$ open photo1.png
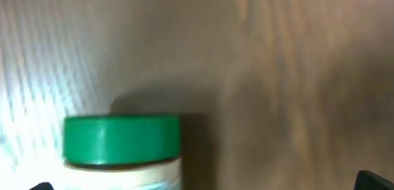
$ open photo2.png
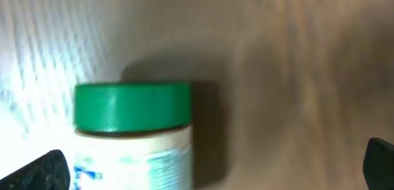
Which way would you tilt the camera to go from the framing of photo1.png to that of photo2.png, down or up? down
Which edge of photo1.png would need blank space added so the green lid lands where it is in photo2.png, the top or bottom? bottom
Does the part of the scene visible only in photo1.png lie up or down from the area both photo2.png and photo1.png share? up
